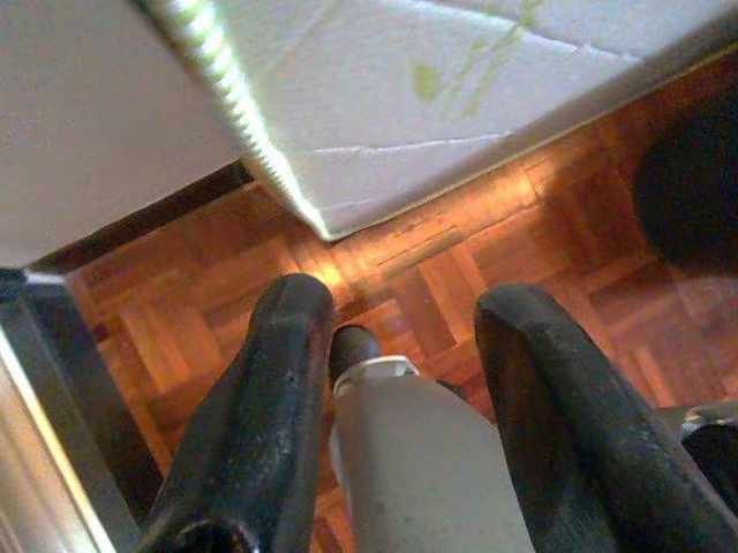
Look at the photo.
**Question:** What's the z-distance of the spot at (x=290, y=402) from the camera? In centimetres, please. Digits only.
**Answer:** 6.3

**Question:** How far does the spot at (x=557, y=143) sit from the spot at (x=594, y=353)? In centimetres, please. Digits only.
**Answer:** 66.7

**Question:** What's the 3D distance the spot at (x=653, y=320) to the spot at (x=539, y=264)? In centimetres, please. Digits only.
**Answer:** 18.7

